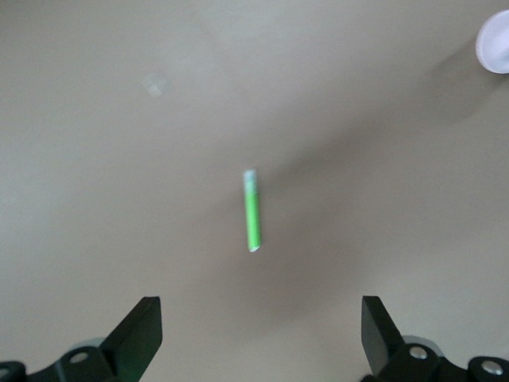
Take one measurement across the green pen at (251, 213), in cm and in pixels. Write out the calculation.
True span ~ 13.4 cm
Opposite edges: (249, 169), (254, 251)
Span in the image = sqrt((254 - 249)**2 + (251 - 169)**2) = 82 px
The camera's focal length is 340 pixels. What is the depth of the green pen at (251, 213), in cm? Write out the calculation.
Distance = focal length * true span / span in the image = 340 * 13.4 / 82 = 55.6 cm
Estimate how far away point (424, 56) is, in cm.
46.6
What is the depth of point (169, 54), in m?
0.459
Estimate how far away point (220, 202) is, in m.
0.526
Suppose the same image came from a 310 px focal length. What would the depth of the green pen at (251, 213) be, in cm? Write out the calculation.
Distance = focal length * true span / span in the image = 310 * 13.4 / 82 = 50.7 cm
